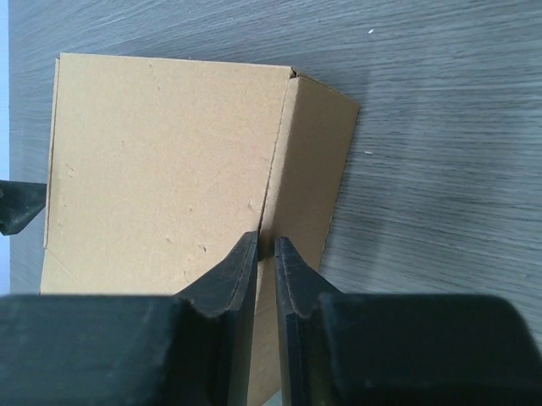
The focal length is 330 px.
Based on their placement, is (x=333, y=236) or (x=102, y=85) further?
(x=102, y=85)

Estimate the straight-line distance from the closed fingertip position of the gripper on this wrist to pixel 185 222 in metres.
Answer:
0.05

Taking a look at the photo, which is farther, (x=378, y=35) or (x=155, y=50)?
(x=155, y=50)

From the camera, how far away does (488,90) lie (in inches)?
5.67

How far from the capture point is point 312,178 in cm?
16.3

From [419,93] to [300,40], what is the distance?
0.08 m

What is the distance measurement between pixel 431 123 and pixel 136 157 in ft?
0.55

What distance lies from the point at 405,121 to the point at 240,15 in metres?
0.15

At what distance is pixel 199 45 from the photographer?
0.26 metres

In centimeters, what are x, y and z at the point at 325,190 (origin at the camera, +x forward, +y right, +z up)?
(17.8, 2.9, 0.6)

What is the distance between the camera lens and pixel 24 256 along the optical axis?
566 millimetres

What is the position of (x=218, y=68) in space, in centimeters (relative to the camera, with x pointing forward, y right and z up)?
(16.0, -2.6, 6.5)

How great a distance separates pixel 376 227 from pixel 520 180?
6.7cm

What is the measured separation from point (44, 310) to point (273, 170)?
11.4 cm

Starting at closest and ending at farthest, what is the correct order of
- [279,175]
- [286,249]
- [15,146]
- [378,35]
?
[286,249], [279,175], [378,35], [15,146]

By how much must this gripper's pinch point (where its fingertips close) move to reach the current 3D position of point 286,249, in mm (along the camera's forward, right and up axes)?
(-28, 8, 1)

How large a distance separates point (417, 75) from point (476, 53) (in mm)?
25

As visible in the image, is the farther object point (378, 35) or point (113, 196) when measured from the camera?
point (113, 196)

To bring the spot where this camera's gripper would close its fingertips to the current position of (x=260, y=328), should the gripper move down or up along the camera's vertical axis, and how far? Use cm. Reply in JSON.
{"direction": "down", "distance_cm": 4.1}

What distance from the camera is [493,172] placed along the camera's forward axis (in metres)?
0.14

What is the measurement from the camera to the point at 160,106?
189 mm

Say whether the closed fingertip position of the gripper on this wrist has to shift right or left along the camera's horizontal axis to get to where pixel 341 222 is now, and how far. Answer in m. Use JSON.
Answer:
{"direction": "right", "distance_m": 0.043}

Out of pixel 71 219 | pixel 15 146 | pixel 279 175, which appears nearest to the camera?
pixel 279 175

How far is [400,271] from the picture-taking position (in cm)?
17.1

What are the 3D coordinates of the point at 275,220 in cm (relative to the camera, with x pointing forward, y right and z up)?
(14.8, 0.1, -0.8)

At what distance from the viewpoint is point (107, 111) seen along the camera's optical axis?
0.23 m

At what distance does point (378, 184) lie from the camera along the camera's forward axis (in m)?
0.18
